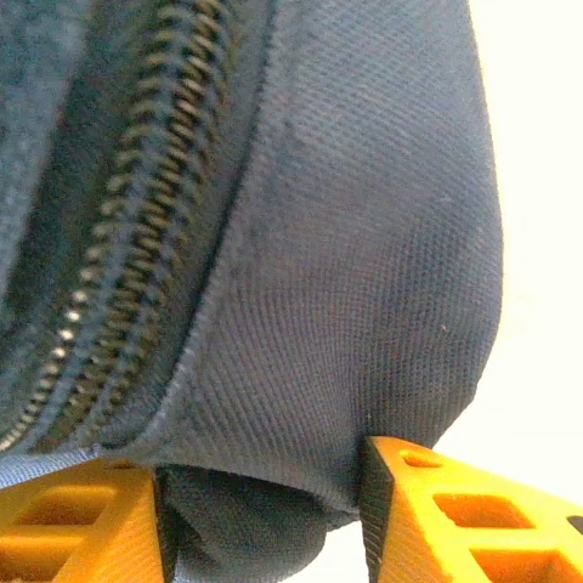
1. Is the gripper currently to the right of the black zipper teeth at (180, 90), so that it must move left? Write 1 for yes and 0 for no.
1
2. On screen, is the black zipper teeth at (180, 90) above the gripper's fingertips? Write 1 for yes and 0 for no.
1
